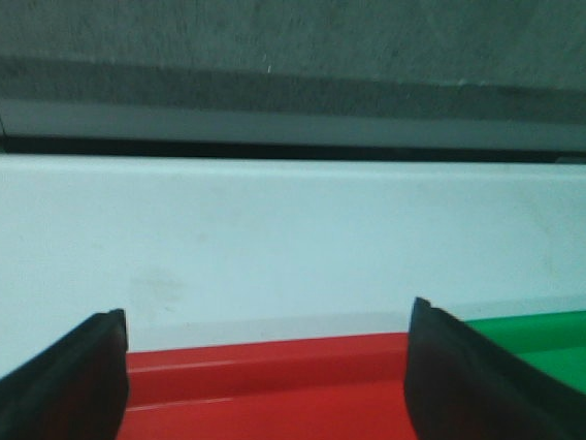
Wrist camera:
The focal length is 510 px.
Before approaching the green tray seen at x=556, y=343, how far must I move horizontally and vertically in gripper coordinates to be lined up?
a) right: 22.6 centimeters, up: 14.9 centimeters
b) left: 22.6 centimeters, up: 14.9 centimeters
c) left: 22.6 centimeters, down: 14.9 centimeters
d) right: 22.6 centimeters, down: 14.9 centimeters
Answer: d
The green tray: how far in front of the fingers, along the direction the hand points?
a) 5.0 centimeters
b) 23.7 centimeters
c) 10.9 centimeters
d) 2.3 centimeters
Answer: b
